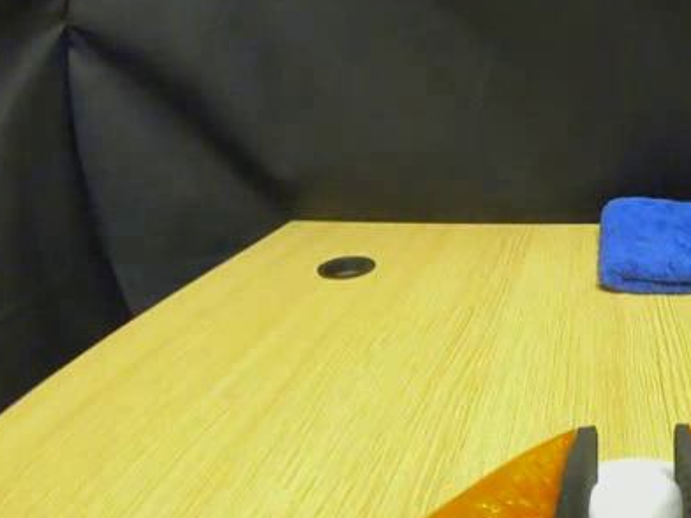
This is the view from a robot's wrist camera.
Depth of the spot at pixel (230, 307) from the viewer? A rough figure will do. Don't use digits.
=> fifty-three centimetres
Depth of the spot at pixel (222, 36) from the viewer? A rough figure will do. Don't use digits.
=> sixty-three centimetres
Depth of the spot at pixel (390, 46) from the viewer? A rough figure will do. Don't use digits.
=> fifty-eight centimetres
Depth of the spot at pixel (490, 170) from the viewer? A rough figure will do. Don't use digits.
=> sixty-one centimetres
